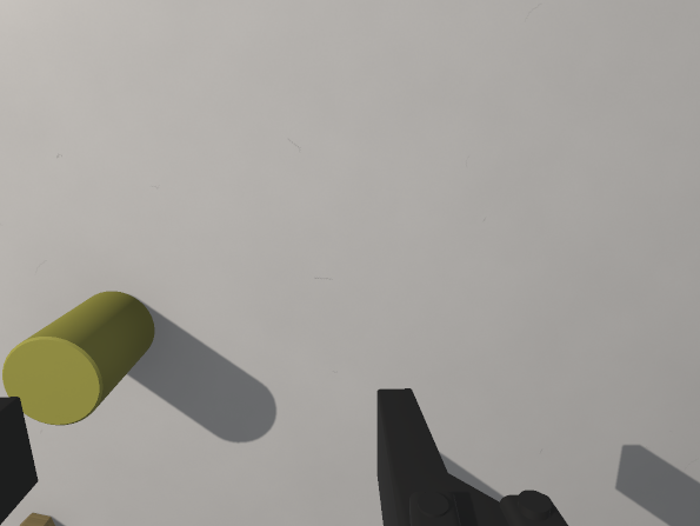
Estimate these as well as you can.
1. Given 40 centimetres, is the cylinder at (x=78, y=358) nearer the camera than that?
Yes
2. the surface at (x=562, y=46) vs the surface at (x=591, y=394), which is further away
The surface at (x=591, y=394)
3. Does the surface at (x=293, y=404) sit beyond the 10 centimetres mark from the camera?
Yes
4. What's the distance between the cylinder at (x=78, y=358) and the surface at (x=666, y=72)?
25.1 centimetres
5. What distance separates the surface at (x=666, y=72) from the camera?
19.6 centimetres
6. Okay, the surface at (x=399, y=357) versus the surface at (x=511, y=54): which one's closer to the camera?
The surface at (x=511, y=54)
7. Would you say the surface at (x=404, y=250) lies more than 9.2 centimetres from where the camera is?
Yes
